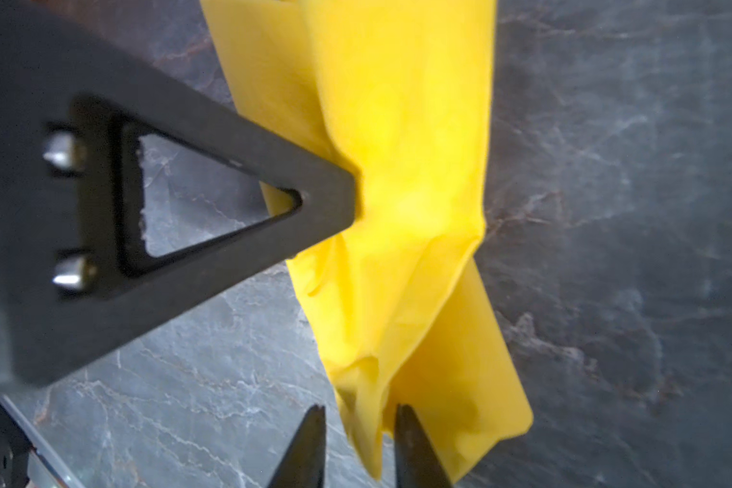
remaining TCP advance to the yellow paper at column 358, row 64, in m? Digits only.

0.037

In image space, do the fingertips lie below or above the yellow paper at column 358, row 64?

below

